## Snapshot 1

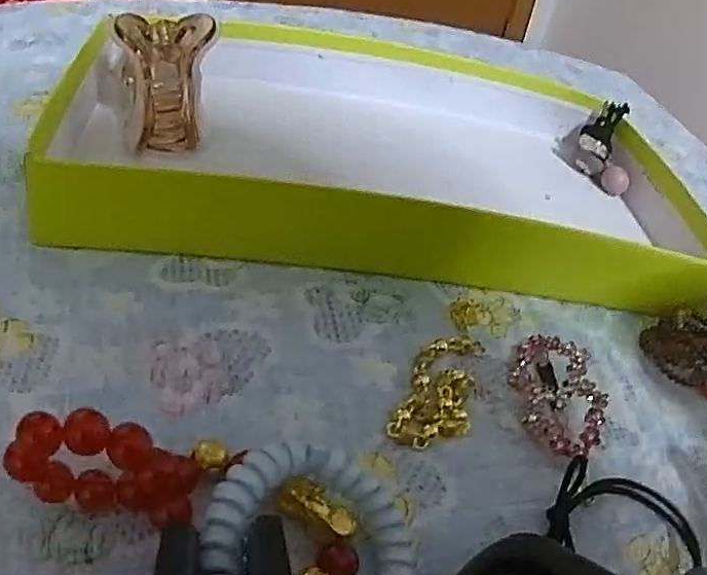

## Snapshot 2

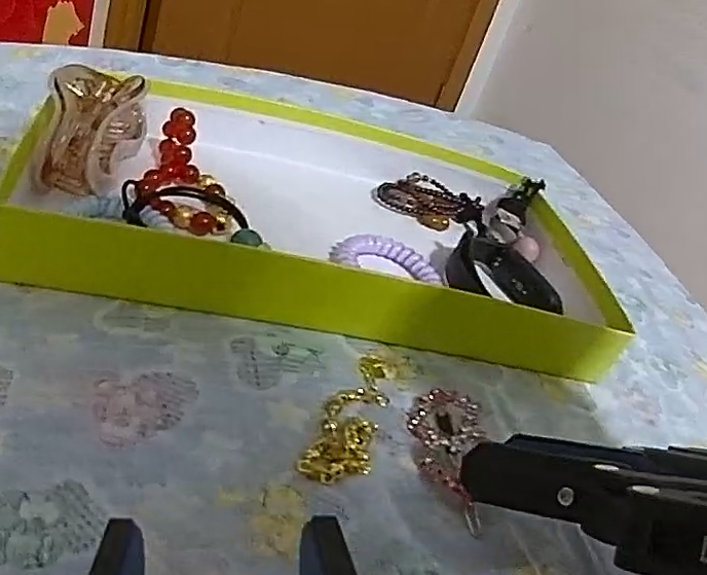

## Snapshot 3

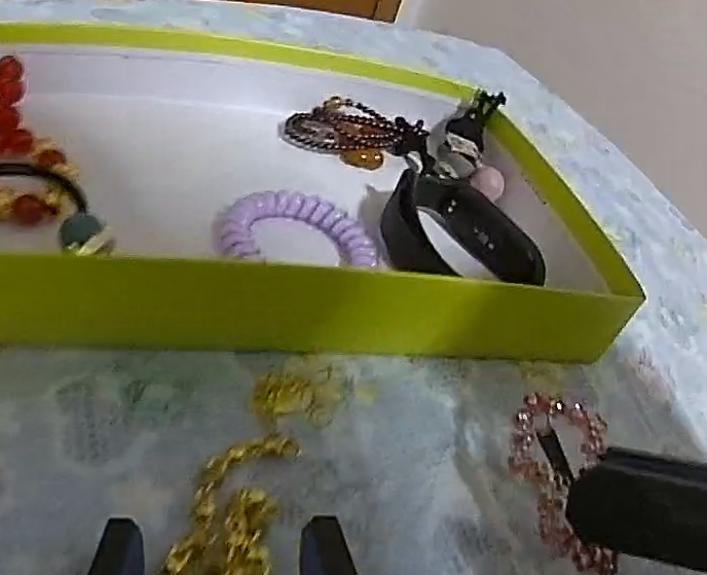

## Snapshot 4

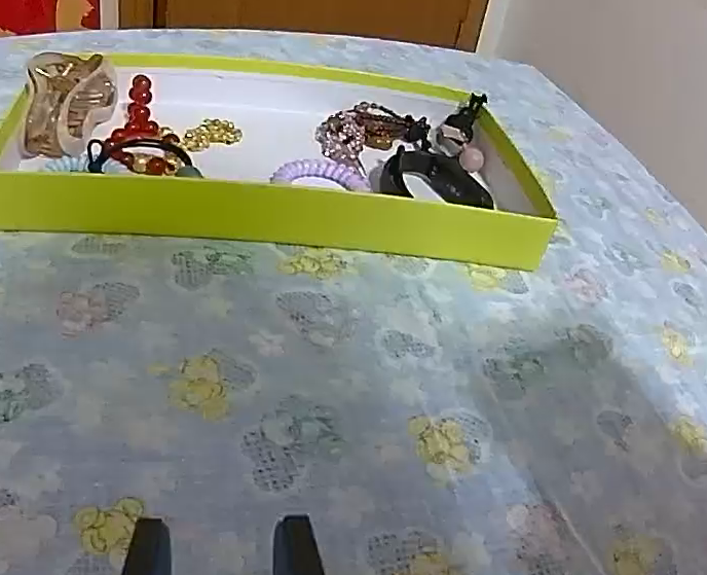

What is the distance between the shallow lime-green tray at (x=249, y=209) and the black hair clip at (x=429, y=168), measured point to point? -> about 5.0 in
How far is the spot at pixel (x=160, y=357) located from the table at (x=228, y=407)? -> about 1.3 in
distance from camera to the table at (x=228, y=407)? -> about 8.4 in
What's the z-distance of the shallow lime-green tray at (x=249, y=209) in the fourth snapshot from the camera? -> about 10.8 in
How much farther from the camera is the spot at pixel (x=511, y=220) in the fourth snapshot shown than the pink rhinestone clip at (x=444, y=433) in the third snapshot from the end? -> 3.0 in
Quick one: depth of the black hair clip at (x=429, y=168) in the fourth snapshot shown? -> about 14.1 in
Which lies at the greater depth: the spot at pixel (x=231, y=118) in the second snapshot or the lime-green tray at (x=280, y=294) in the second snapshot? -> the spot at pixel (x=231, y=118) in the second snapshot
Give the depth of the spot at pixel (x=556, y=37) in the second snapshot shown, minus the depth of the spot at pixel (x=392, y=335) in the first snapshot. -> 47.6 in
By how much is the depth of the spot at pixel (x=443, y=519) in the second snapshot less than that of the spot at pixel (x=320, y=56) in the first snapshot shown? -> 4.7 in
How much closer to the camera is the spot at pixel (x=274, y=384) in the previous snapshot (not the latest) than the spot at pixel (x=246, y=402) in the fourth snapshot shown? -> 2.1 in
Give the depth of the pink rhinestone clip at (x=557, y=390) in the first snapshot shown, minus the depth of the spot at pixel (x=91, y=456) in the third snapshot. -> 2.4 in
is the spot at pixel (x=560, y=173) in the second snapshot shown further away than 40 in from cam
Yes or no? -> no
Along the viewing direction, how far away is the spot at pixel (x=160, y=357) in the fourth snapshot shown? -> about 8.8 in
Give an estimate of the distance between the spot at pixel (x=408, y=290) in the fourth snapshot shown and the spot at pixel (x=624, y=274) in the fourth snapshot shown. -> about 5.9 in
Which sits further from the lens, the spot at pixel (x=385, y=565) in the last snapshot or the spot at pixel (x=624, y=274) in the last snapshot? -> the spot at pixel (x=624, y=274) in the last snapshot
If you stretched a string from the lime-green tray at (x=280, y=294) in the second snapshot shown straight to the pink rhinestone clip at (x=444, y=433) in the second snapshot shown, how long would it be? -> about 3.1 in
